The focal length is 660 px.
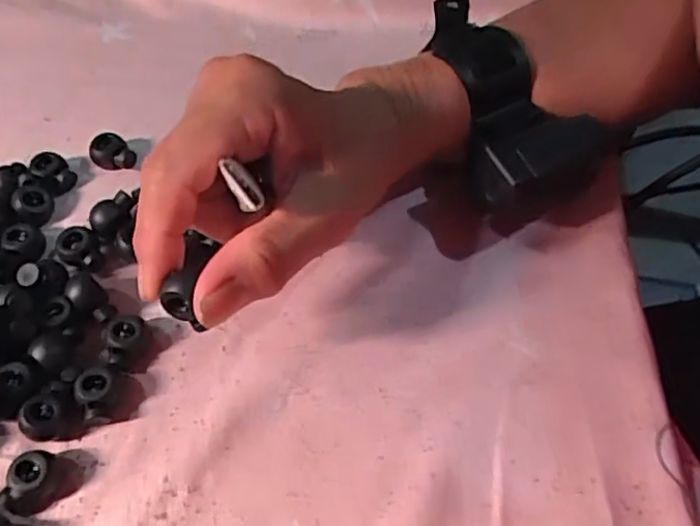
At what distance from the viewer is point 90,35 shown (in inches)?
14.79

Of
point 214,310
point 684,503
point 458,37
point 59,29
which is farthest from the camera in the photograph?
point 59,29

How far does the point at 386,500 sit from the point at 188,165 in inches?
5.47

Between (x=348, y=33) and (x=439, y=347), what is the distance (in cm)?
20.7

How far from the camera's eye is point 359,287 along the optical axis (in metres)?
0.293

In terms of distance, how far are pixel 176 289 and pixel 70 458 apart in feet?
0.278

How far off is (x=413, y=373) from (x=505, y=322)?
0.047 metres

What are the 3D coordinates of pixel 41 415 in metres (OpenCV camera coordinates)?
(-0.116, 0.058, 0.249)

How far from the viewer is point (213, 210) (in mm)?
244

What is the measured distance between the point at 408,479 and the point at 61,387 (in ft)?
0.453

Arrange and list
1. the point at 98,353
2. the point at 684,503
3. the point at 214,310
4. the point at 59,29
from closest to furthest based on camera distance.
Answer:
the point at 214,310 → the point at 684,503 → the point at 98,353 → the point at 59,29

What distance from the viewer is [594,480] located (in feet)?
0.807

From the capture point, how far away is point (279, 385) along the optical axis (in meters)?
0.265

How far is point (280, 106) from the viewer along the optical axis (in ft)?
0.748

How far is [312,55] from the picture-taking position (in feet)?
1.271

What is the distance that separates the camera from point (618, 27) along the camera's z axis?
0.317 metres

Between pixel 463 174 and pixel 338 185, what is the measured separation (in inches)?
3.62

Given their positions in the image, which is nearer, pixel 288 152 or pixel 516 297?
pixel 288 152

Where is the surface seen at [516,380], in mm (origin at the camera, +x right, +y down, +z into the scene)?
(68, 48, 271)

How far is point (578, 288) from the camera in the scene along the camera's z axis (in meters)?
0.293

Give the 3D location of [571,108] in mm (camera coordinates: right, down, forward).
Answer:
(105, -73, 313)
